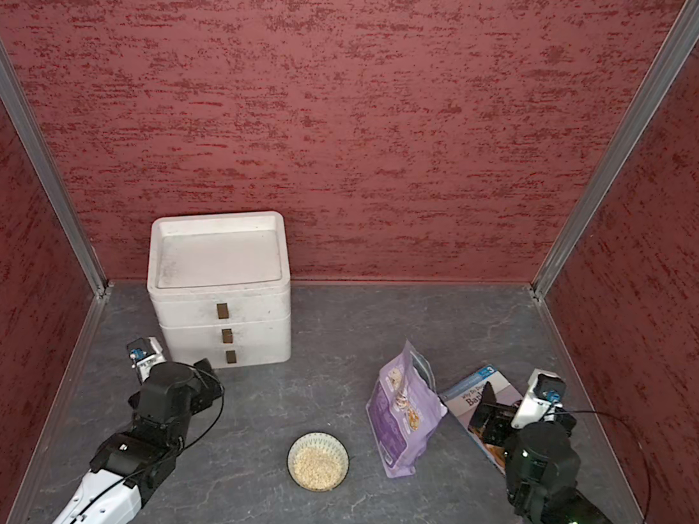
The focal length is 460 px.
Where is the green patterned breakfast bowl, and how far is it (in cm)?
(318, 461), 86.7 cm
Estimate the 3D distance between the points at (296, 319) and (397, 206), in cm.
36.4
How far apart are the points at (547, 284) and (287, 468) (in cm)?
86.9
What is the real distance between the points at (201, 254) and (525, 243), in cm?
80.2
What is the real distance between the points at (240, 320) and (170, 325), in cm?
14.1
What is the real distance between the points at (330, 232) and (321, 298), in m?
0.173
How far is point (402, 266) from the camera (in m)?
1.231
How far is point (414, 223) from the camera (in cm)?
112.0
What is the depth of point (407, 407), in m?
0.820
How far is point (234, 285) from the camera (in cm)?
88.4
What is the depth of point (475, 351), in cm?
109.9
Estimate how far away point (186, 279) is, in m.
0.905
